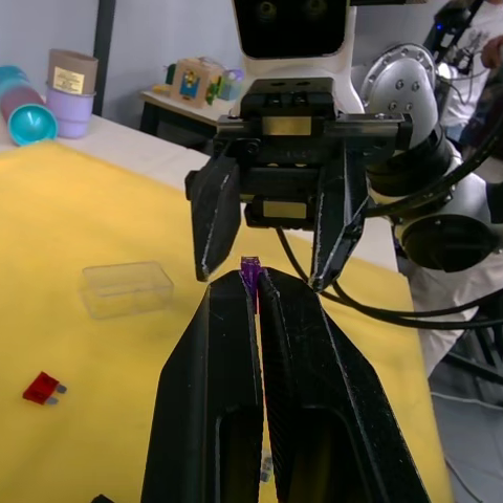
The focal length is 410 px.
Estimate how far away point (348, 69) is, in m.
0.170
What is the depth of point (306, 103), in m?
0.157
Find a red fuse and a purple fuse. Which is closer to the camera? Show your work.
Red fuse: pixel (43, 387), depth ≈ 23.2 cm
Purple fuse: pixel (250, 267), depth ≈ 9.6 cm
Depths: 9.6 < 23.2
Closer: purple fuse
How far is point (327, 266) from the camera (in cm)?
11.4
